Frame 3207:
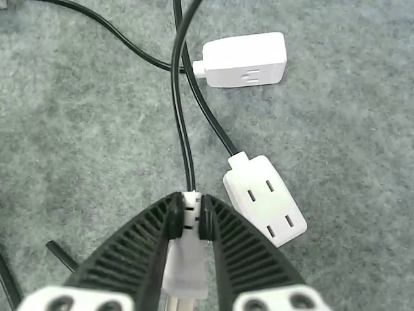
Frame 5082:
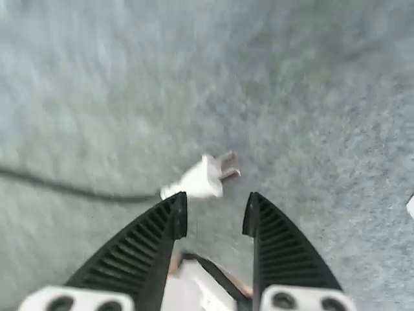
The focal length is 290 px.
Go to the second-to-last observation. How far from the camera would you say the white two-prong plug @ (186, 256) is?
Roughly 12.7cm from the viewpoint.
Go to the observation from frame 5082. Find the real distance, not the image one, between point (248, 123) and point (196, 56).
My estimate is 4.6cm.
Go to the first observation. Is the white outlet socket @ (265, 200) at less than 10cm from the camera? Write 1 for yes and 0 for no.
0
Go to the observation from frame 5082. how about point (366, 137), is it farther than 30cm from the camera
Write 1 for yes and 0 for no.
0
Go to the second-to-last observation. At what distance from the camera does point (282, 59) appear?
It's 17.2cm away.
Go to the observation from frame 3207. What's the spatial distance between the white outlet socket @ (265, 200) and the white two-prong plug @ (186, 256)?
I'd say 6.0cm.
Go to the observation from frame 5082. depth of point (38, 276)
It's about 21.7cm away.
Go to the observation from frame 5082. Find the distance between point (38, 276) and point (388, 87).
The distance is about 26.0cm.
